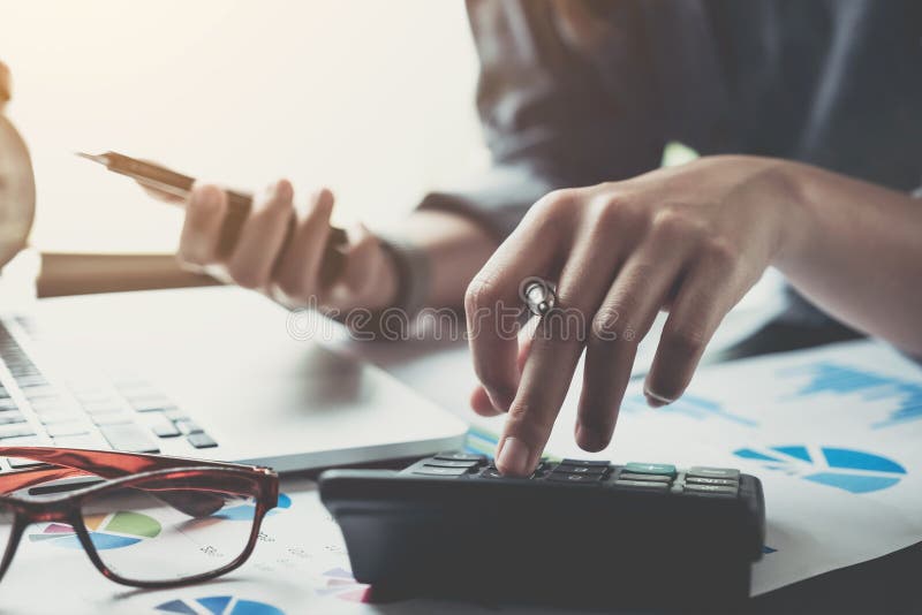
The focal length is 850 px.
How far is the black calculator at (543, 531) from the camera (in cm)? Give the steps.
Edges: (333, 520), (764, 536)
Actual size ≈ 13.2 cm
Size in the image = √((764 - 333)² + (536 - 520)²) = 431 px
Distance = focal length × actual size / size in the image = 850 × 13.2 / 431 = 26.0 cm
